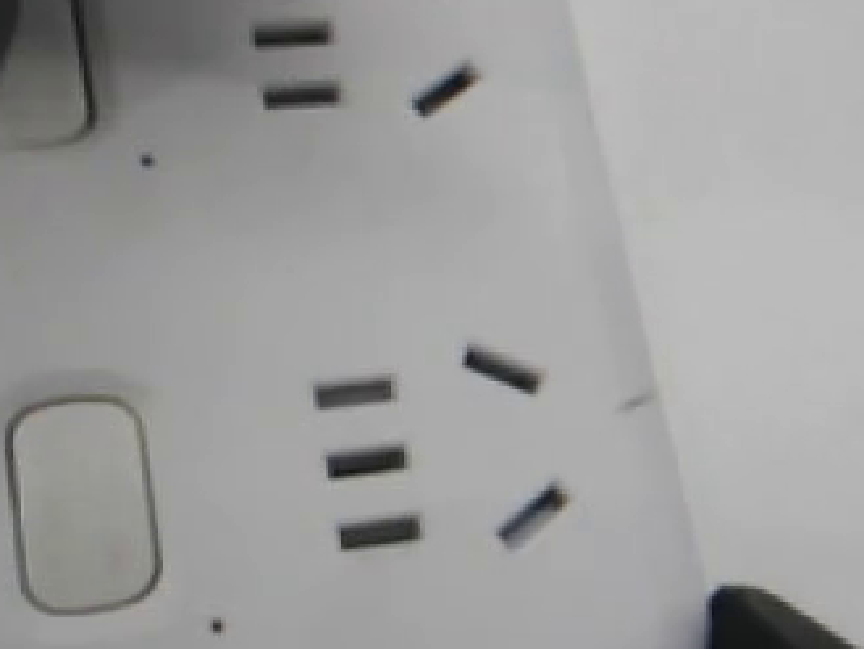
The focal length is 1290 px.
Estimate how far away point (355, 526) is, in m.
0.102
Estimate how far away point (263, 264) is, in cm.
10.6
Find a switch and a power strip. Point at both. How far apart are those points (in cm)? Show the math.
Switch: at (74, 450), depth ≈ 9.9 cm
Power strip: at (295, 555), depth ≈ 10.0 cm
Difference across the image ≈ 1.9 cm
Depth difference = 10.0 − 9.9 = 0.1 cm
Straight-line distance = √(difference across the image² + depth difference²) = √(1.9² + 0.1²) = 1.9 cm
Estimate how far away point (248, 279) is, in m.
0.106
